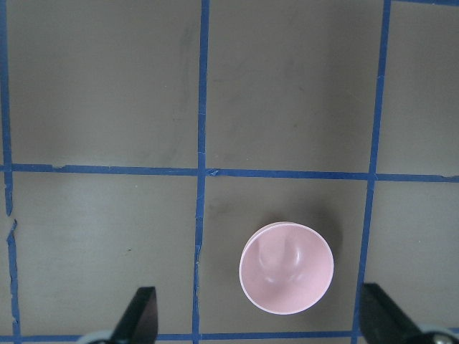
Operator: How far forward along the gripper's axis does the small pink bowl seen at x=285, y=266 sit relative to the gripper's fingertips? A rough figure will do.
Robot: 30 cm
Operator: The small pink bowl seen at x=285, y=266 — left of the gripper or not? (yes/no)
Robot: no
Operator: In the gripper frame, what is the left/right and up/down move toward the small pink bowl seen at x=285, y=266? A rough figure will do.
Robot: 6 cm right / 10 cm down
